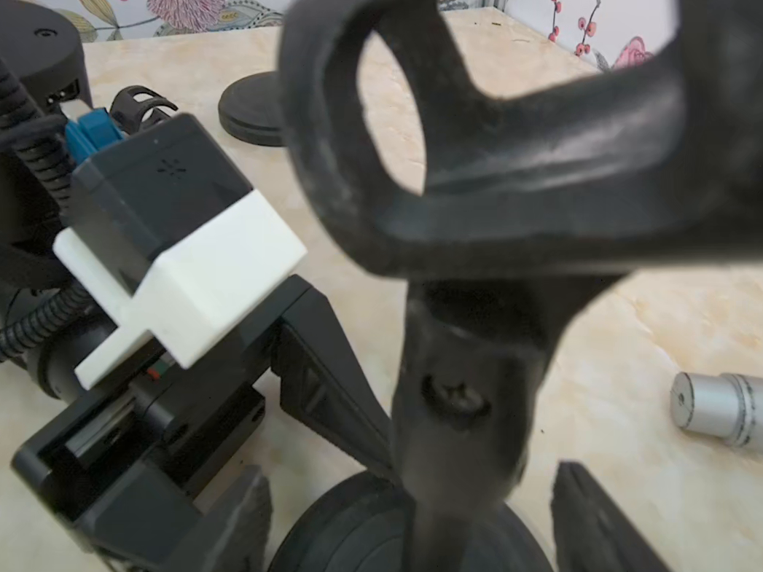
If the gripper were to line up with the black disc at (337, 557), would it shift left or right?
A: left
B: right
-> A: left
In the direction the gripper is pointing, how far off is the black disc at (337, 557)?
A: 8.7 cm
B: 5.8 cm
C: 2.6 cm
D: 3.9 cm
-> D: 3.9 cm
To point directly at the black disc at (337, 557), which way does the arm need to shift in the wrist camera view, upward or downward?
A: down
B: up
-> A: down
